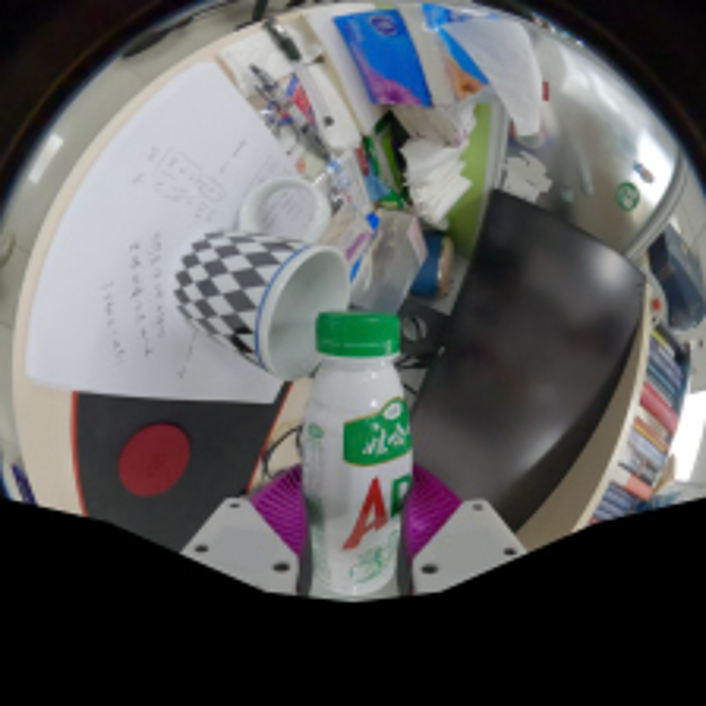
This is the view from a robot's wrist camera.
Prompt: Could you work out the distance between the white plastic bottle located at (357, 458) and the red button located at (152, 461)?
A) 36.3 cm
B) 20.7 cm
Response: B

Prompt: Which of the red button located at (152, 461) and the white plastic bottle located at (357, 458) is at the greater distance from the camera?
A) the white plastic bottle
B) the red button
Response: B

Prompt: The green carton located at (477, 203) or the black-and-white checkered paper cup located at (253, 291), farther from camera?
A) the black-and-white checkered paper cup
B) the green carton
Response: B

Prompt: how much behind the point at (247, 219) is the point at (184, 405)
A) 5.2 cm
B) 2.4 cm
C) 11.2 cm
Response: A

